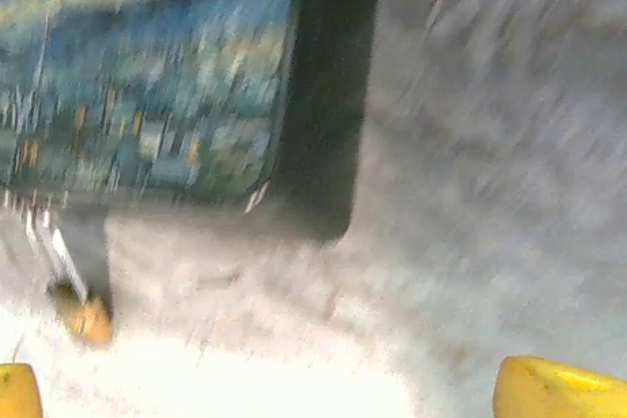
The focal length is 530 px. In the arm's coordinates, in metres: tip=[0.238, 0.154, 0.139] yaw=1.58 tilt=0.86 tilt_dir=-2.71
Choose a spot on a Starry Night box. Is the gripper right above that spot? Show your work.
Starry Night box: at (80, 21)
Where the gripper would land: (408, 373)
Error right in the image ≈ -0.088 m
Error up in the image ≈ 0.125 m
Image right, in the arm's axes = (cos(yaw), sin(yaw)) = (cos(1.58), sin(1.58)) = (-0.009, 1.000)
Image up, in the arm's axes = (-sin(yaw), cos(yaw)) = (-1.000, -0.009)
Move = error right × image right + error up × image up = -0.088 × (-0.009, 1.000) + 0.125 × (-1.000, -0.009) = (-0.124, -0.089) m
Target = tip + move = (0.238, 0.154) + (-0.124, -0.089) = (0.114, 0.065) m
Distance to move = √((-0.124)² + (-0.089)²) = 0.153 m
Lined up (within 0.02 m)? 0.153 ≥ 0.02, so no
